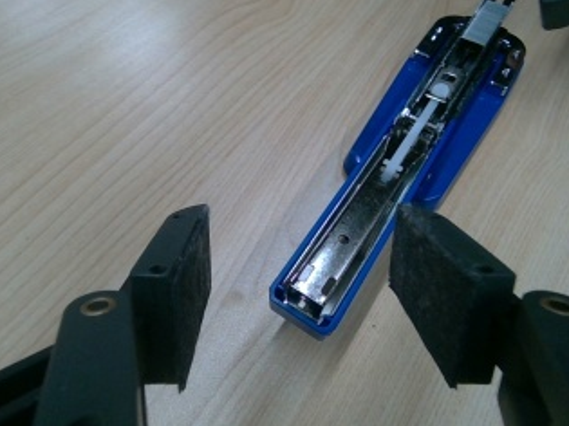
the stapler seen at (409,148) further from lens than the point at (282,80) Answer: no
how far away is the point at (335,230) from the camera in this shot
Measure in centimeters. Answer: 14.5 centimeters
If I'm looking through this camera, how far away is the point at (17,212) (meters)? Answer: 0.183 meters
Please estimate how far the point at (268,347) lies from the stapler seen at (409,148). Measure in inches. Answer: 4.0 inches
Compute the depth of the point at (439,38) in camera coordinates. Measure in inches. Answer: 8.9 inches
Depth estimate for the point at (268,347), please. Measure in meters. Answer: 0.158 meters
